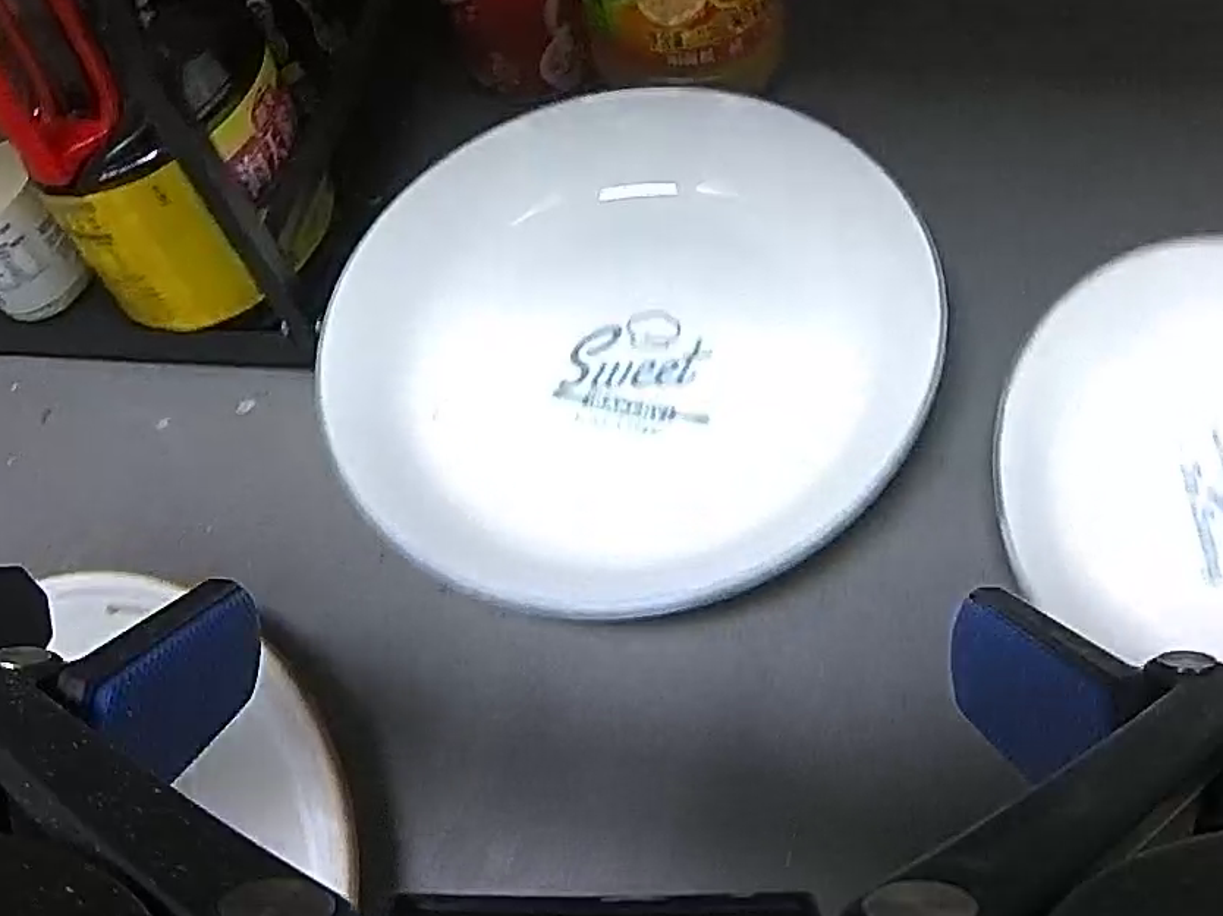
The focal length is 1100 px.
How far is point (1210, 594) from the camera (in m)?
0.277
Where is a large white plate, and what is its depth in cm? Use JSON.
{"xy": [632, 351], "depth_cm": 36.5}
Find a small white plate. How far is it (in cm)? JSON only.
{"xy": [266, 774], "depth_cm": 28.2}
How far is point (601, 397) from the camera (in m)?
0.357
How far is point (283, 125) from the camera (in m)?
0.366
